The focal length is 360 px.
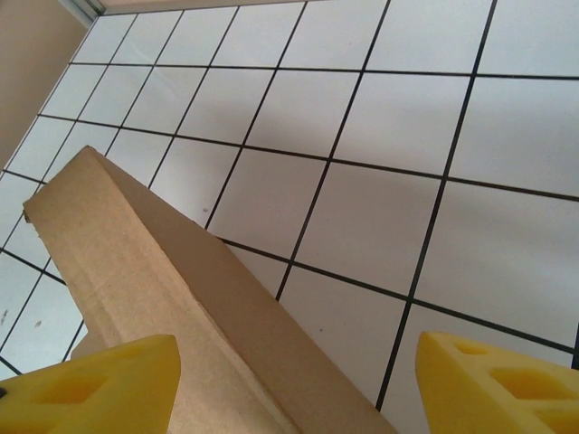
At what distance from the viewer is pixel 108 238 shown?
0.17 metres

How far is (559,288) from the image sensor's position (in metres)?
0.23

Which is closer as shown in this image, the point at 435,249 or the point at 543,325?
the point at 543,325

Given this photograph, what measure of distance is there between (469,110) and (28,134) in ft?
2.00

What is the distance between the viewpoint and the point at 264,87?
392 mm

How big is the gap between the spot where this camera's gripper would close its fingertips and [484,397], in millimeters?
45

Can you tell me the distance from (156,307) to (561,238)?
254mm

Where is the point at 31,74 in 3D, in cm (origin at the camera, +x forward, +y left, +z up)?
(58.4, 42.6, 24.1)

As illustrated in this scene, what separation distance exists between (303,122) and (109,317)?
262 mm

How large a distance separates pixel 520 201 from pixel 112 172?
0.881 feet

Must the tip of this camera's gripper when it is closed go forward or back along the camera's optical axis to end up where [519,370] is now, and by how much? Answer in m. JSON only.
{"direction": "back", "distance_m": 0.024}

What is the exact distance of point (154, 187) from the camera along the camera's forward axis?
0.40 m

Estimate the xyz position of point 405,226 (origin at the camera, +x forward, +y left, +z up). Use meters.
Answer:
(0.279, -0.091, -0.004)

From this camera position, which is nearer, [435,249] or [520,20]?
[435,249]

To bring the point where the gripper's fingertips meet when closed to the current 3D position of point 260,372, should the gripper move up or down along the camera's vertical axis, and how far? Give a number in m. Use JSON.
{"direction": "down", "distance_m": 0.021}

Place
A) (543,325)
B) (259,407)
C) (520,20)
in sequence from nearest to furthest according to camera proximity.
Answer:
(259,407), (543,325), (520,20)

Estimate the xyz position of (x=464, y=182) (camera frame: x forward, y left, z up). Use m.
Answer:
(0.274, -0.135, 0.030)

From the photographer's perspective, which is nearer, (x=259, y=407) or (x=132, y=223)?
(x=259, y=407)

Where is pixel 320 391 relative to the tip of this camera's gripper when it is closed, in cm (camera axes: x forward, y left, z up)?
(8.0, -1.3, -4.9)

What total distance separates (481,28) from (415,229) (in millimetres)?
198

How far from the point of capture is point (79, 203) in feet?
0.59

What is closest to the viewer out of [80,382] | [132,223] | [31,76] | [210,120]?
[80,382]

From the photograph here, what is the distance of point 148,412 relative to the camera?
76 millimetres

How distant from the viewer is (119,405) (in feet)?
0.21

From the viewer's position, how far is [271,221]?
1.069ft

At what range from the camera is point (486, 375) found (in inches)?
2.62

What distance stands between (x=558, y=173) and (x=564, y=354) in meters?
0.12
